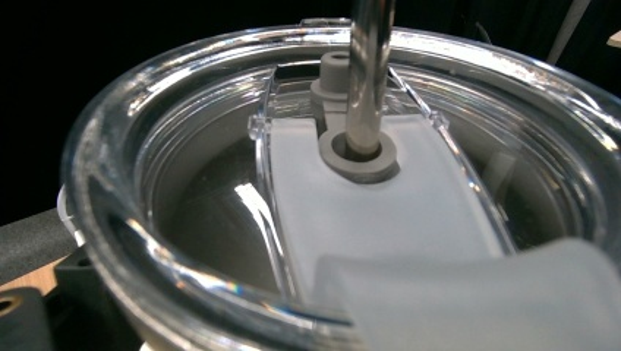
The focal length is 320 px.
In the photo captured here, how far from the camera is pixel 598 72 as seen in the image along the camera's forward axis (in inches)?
60.29

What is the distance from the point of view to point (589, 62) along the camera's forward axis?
1.536 meters

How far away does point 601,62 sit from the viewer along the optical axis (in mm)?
1509

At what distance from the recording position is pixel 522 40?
5.512 ft

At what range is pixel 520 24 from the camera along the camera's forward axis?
5.393 feet

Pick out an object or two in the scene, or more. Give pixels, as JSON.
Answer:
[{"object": "metal straw", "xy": [369, 72]}, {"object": "clear lid", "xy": [220, 182]}]
